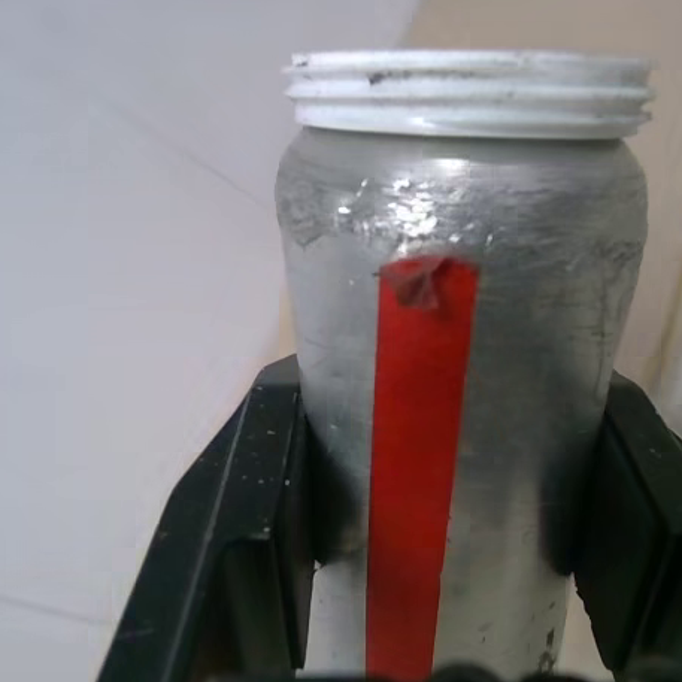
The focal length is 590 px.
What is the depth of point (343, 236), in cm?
6.1
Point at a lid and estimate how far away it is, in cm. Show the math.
Location: (426, 93)
Opposite edges: (287, 94), (651, 94)
Span in the image = 651 - 287 = 364 px
Physical span ≈ 3.8 cm
Distance from the camera = focal length · physical span / span in the image = 590 · 3.8 / 364 = 6.2 cm
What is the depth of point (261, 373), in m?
0.080
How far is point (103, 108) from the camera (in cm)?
48.7
